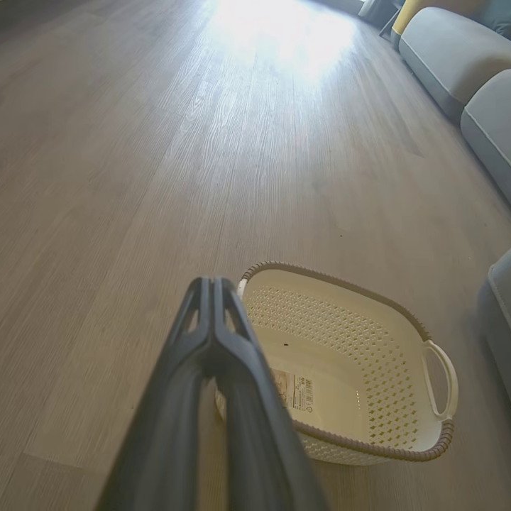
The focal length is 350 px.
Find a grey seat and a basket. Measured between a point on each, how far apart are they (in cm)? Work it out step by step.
Grey seat: pixel (455, 54), depth ≈ 170.9 cm
Basket: pixel (345, 343), depth ≈ 59.1 cm
Gap across the image ≈ 150.2 cm
Depth gap = 170.9 − 59.1 = 111.8 cm
Total distance = √(gap across the image² + depth gap²) = √(150.2² + 111.8²) = 187.2 cm
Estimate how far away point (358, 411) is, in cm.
54.7
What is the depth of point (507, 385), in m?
0.623
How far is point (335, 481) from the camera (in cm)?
47.9
